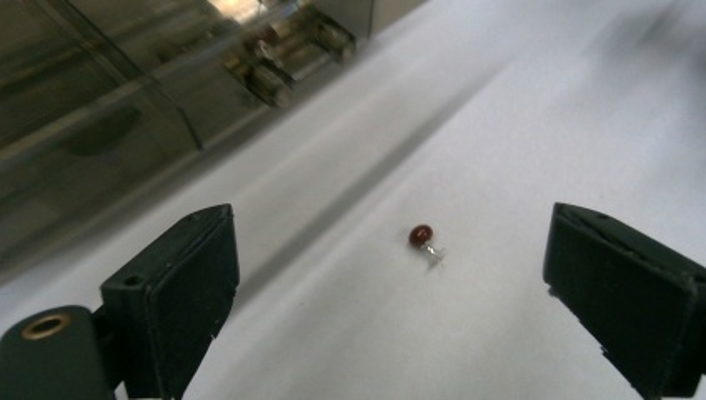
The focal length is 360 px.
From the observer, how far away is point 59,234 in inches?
6.33

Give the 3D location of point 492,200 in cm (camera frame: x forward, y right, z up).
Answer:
(18.1, 6.9, 0.0)

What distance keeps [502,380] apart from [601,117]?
16.5 cm

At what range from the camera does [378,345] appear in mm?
145

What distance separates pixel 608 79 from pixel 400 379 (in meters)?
0.225

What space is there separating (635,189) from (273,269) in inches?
7.38

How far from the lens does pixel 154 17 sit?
13.4 centimetres

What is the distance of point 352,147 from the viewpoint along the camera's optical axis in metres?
0.195

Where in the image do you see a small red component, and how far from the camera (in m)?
[420,234], 0.162 m

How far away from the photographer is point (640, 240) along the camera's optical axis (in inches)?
2.75

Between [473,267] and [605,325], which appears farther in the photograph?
[473,267]

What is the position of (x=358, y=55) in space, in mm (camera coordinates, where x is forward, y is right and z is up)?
(232, 4, 93)

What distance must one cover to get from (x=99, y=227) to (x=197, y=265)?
128mm

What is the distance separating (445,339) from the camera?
0.147 meters

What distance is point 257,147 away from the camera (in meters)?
0.192

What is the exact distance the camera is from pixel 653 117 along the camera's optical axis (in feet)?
0.698

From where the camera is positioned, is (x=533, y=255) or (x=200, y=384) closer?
(x=200, y=384)
